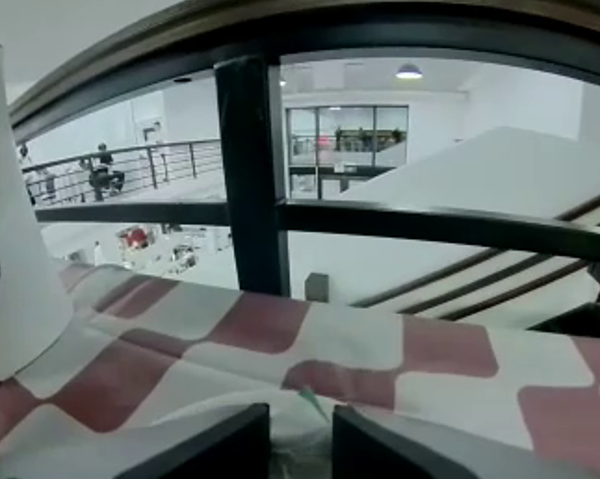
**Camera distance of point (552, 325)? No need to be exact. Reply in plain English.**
The depth of point (552, 325) is 1.4 m.

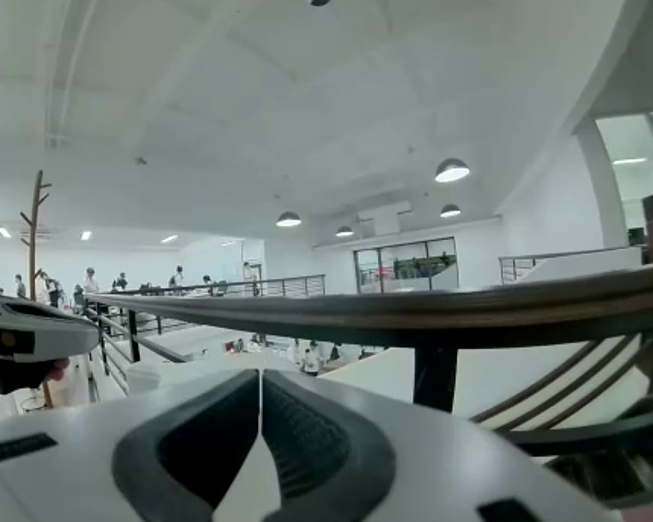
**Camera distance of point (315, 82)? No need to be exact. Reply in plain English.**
The depth of point (315, 82) is 2.7 m.

